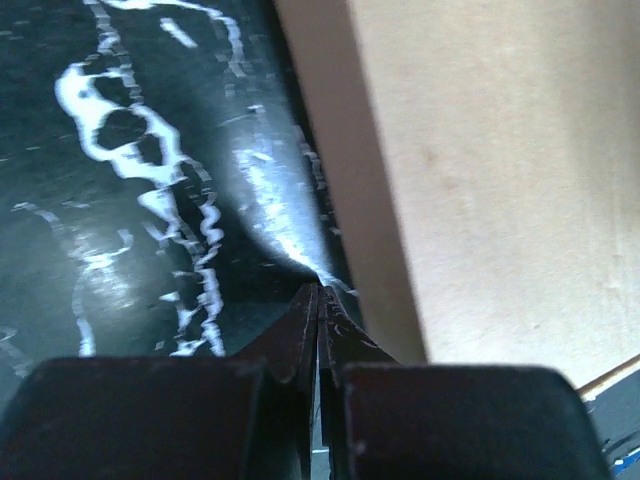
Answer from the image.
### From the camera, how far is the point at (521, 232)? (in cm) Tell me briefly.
Somewhere near 11.5 cm.

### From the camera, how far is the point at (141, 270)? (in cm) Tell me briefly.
Somewhere near 13.3 cm.

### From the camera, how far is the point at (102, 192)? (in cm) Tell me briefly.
Somewhere near 12.5 cm.

